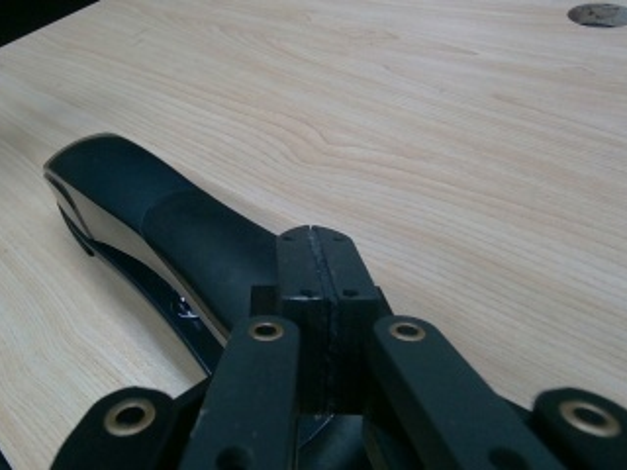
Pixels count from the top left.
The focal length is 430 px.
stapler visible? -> yes
